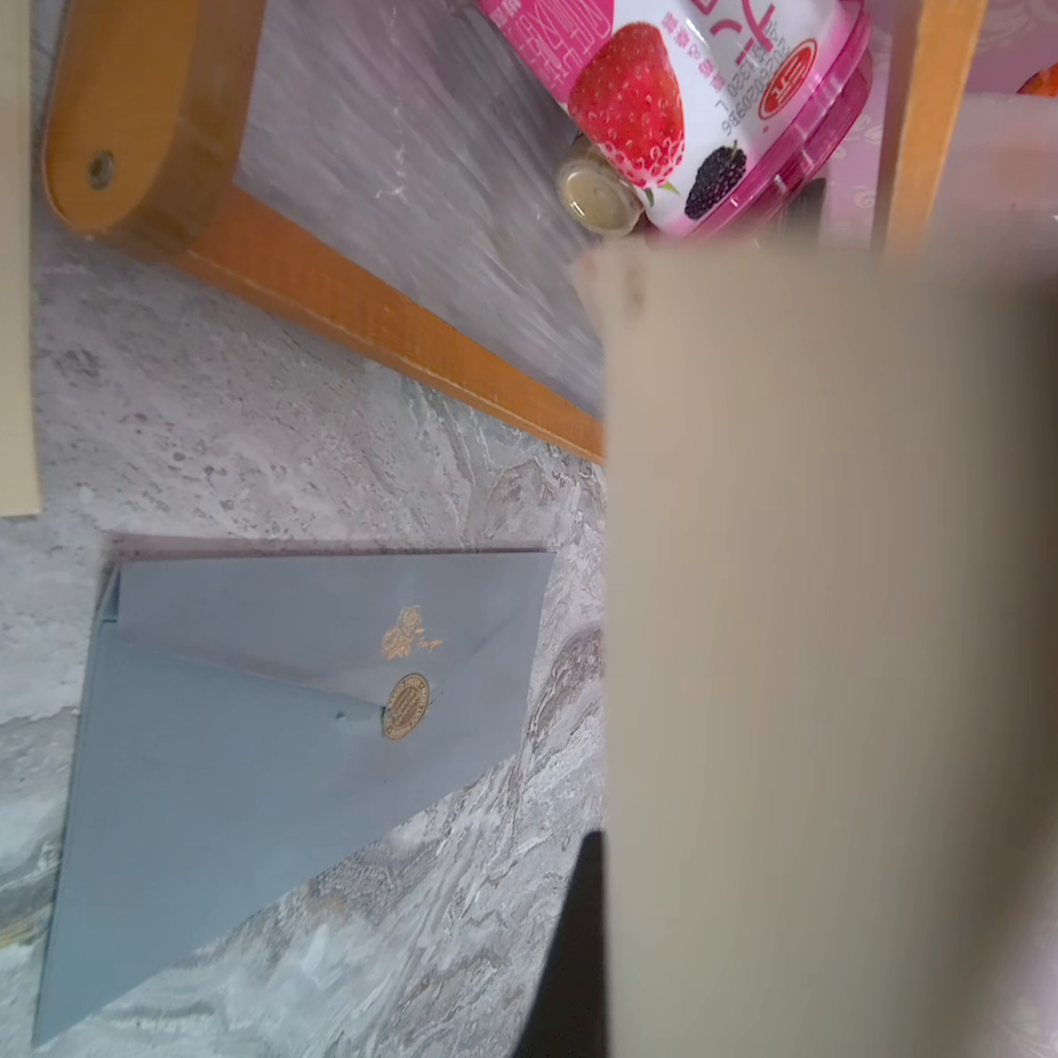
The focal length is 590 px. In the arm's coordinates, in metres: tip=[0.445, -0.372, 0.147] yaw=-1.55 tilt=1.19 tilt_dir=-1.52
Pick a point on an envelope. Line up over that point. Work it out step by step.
Envelope: at (243, 773)
Going straight down, the gripper lands at: (103, 659)
Offset right in the picture ≈ 0.020 m
Offset up in the picture ≈ -0.053 m
Picture right, in the arm's axes = (cos(yaw), sin(yaw)) = (cos(-1.55), sin(-1.55)) = (0.021, -1.000)
Picture up, in the arm's axes = (-sin(yaw), cos(yaw)) = (1.000, 0.021)
Move = offset right * picture right + offset up * picture up = 0.020 * (0.021, -1.000) + (-0.053) * (1.000, 0.021) = (-0.053, -0.021) m
New position = tip + move = (0.445, -0.372) + (-0.053, -0.021) = (0.392, -0.393) m
Distance to move = sqrt((-0.053)^2 + (-0.021)^2) = 0.057 m
Lined up to begin with (within 0.02 m)? 0.057 >= 0.02, so no
